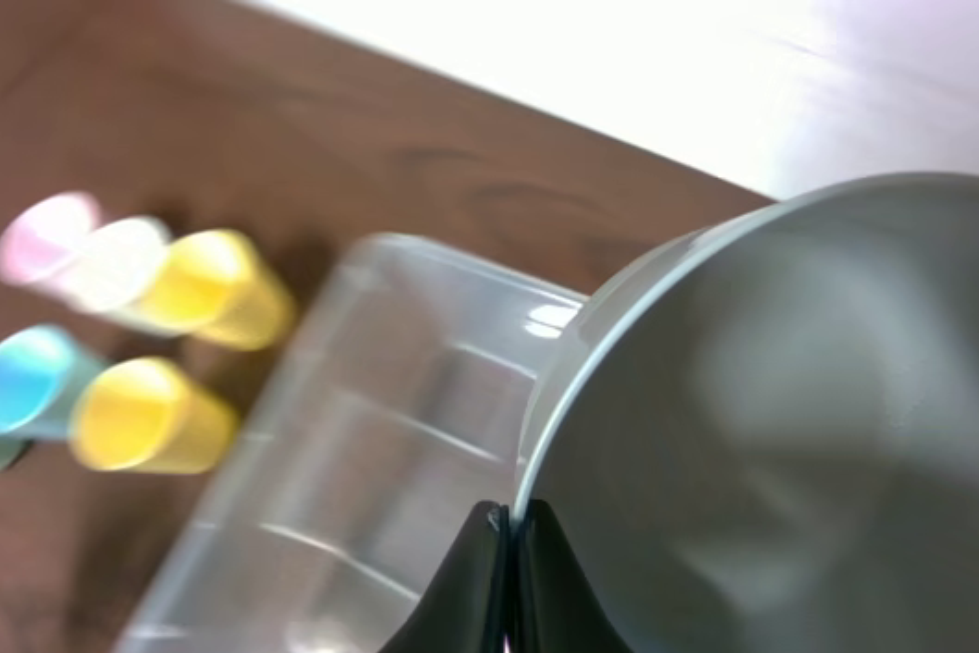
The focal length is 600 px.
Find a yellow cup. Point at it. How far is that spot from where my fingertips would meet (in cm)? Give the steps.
Where the fingertips would meet: at (504, 551), depth ≈ 9.5 cm
Yellow cup: at (187, 296), depth ≈ 45.0 cm
Forward = object depth - fingertip depth = 45.0 - 9.5 = 35.5 cm
Right of the fingertips ≈ -23.9 cm
Down from the fingertips ≈ -6.0 cm
Total distance = √(forward² + right² + down²) = √(35.5² + (-23.9)² + (-6.0)²) = 43.2 cm
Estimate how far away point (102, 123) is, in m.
0.65
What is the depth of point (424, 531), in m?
0.41
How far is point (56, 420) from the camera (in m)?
0.42
